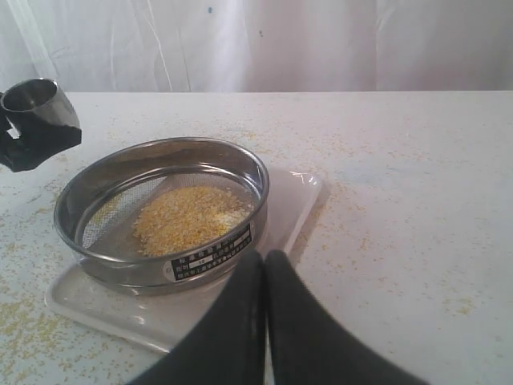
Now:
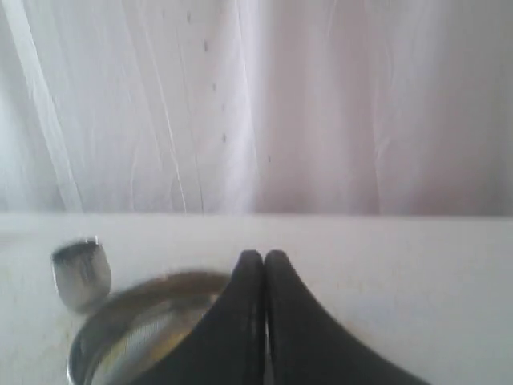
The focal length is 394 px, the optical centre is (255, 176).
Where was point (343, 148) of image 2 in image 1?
[341, 16]
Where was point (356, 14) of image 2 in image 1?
out of view
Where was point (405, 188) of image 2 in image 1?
[404, 60]
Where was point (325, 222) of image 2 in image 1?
[318, 97]
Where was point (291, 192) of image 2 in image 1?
[283, 68]
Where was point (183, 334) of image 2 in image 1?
[173, 195]
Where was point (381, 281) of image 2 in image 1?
[373, 148]
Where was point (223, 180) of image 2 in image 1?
[210, 56]
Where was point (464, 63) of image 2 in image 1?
out of view
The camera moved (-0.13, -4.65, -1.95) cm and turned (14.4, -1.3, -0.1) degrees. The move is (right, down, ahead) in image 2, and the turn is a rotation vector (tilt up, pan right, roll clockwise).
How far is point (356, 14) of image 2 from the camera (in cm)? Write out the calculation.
Match in image 1: out of view, so can't triangulate
Estimated depth ≈ 69.0 cm
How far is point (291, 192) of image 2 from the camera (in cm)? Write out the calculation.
Match in image 1: (283, 68)
Lens distortion: small
Corrected for the turn = (283, 68) rotated by (-14.4, 1.3, 0.1) degrees = (291, 170)
Disparity in y = 170 - 192 = -22 px
Pixels from centre = 170 - 176 = -6 px
Depth = (focal length · move down - pixels from centre · move ahead) / disparity = (394 · (-4.65) - (-6) · (-1.95)) / (-22) = (-1832.1 - 11.7) / (-22) = -1843.8 / (-22) = 83.8 cm
